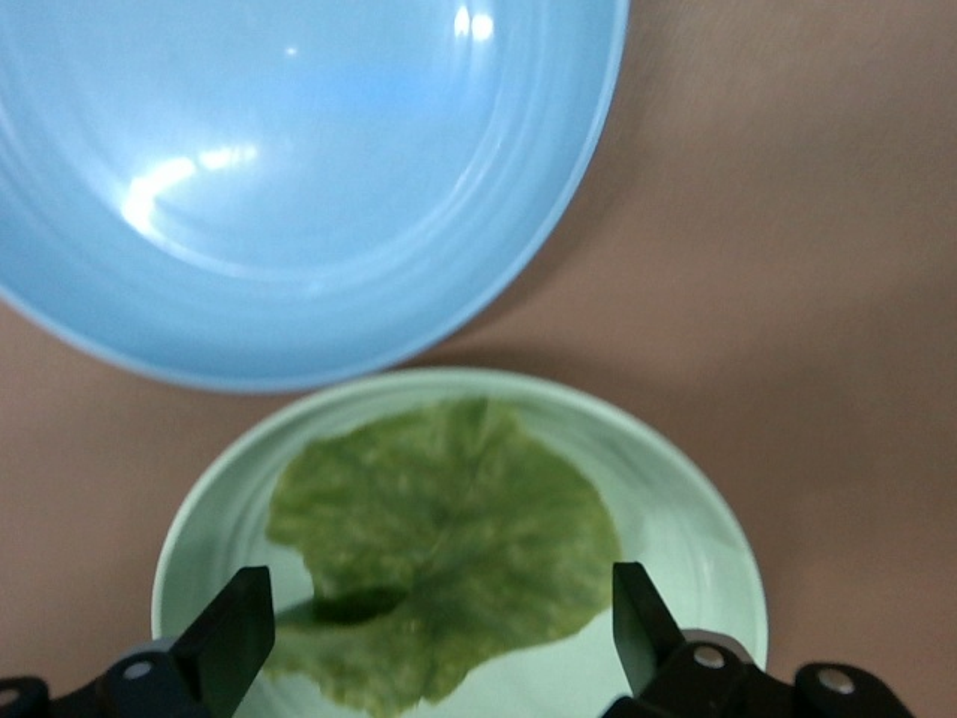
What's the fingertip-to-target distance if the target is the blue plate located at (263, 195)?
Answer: 4.8 inches
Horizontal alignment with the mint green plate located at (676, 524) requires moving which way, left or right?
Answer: Right
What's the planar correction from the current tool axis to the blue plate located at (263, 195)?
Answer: Left: 2.1 inches / up: 4.2 inches
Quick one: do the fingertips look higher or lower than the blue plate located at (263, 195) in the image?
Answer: Lower
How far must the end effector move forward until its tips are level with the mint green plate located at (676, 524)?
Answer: 0.8 inches
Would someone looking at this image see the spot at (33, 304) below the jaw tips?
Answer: No
